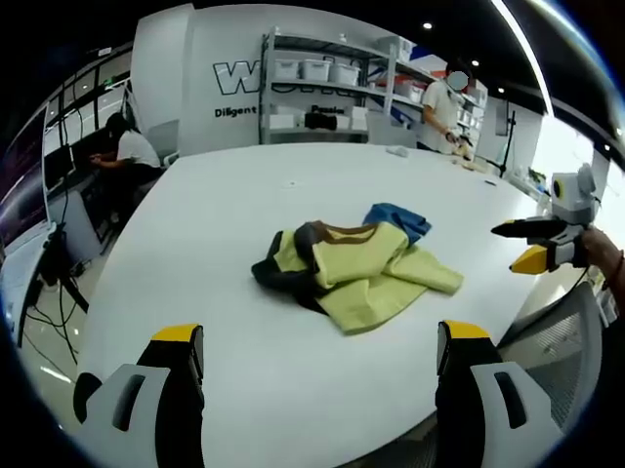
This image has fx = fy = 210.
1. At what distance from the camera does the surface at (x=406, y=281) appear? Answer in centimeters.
29.5 cm.
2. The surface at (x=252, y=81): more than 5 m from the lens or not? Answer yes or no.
No.
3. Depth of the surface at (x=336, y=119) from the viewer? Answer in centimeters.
209.2 cm.
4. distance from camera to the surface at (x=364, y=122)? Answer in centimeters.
228.0 cm.
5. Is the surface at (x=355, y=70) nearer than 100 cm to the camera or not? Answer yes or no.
No.
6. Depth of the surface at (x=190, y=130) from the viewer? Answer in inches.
77.2 in.
